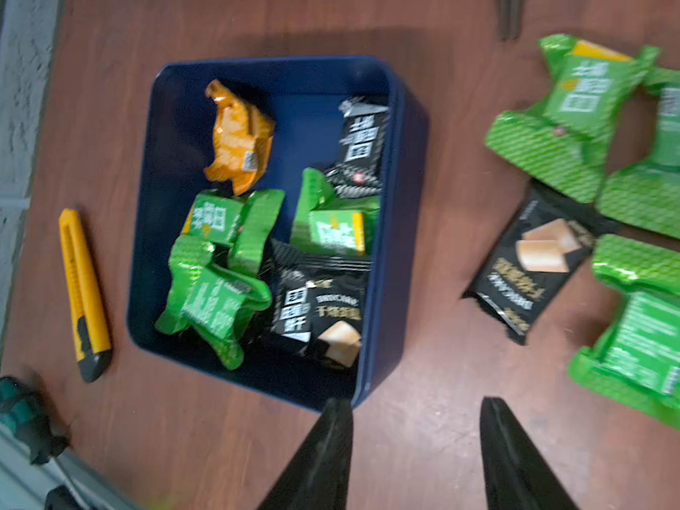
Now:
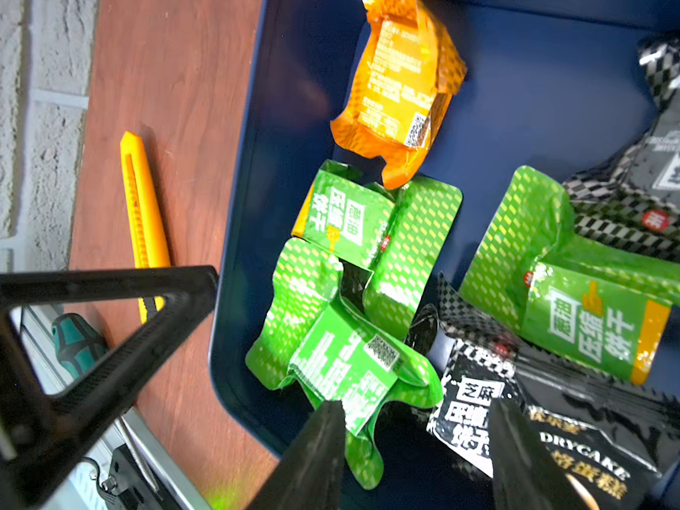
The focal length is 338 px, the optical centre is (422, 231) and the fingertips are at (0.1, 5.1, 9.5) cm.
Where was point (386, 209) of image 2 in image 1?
[238, 207]
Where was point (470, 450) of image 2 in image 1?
[295, 331]
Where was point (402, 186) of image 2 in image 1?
[249, 194]
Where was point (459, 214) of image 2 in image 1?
[284, 204]
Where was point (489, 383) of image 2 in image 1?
[301, 289]
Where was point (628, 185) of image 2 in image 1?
[341, 164]
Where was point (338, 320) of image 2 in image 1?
[209, 274]
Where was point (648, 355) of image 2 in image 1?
[360, 241]
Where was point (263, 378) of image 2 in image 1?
[166, 330]
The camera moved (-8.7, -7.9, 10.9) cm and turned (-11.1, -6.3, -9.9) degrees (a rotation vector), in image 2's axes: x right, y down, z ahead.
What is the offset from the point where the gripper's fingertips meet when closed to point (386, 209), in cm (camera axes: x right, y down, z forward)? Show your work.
Same point in image 1: (238, 207)
Lens distortion: small
Without the rotation = (238, 207) rotated by (11.1, 6.3, 9.9) degrees = (289, 114)
Shift in x = 289 - 386 = -97 px
Pixels from centre = 289 - 422 = -133 px
Depth = (focal length × move right - pixels from centre × move ahead) / shift = (338 × (-8.7) - (-133) × 10.9) / (-97) = (-2940.6 - (-1449.7)) / (-97) = -1490.9 / (-97) = 15.4 cm
Right of the camera = (x - centre x) × depth / focal length = (386 - 422) × 15.4 / 338 = -1.6 cm
Down from the camera = (y - centre y) × depth / focal length = (209 - 231) × 15.4 / 338 = -1.0 cm
From the fingertips = (right, down, depth) - fingertips = (-1.6, -1.0, 15.4) - (0.1, 5.1, 9.5) = (-1.7, -6.1, 5.9) cm
Would closing now pinch that exact spot? no
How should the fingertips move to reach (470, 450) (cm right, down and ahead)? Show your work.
Same point in image 1: (295, 331)
Lens distortion: small
Without the rotation = (295, 331) rotated by (11.1, 6.3, 9.9) degrees = (330, 242)
Shift in y = 242 - 450 = -208 px
Pixels from centre = 242 - 231 = 11 px
Depth = (focal length × move down - pixels from centre × move ahead) / shift = (338 × (-7.9) - 11 × 10.9) / (-208) = (-2670.2 - 119.9) / (-208) = -2790.1 / (-208) = 13.4 cm
Right of the camera ≈ 1.9 cm
Down from the camera ≈ 8.1 cm
From the fingertips = (right, down, depth) - fingertips = (1.9, 8.1, 13.4) - (0.1, 5.1, 9.5) = (1.8, 3.0, 3.9) cm
Would closing now pinch that exact spot? no
